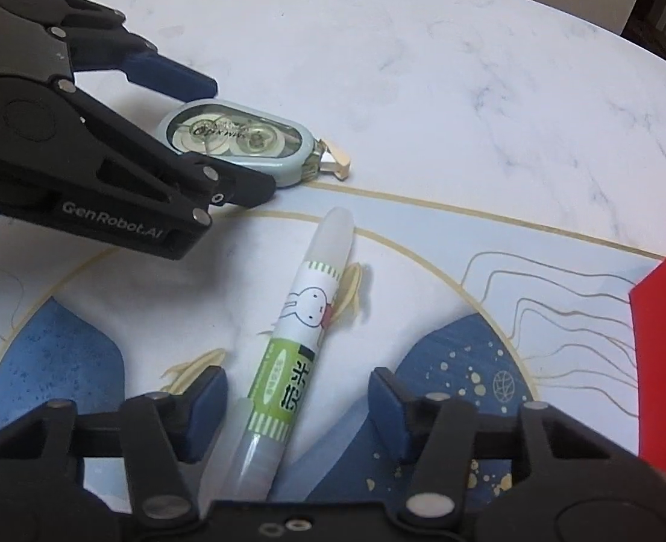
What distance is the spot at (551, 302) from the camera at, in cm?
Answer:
19.0 centimeters
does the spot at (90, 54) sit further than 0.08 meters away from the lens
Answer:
yes
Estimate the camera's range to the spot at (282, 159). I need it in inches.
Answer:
7.8 inches
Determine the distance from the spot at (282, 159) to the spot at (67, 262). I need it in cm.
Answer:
11.1 centimeters
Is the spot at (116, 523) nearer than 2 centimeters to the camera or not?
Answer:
no
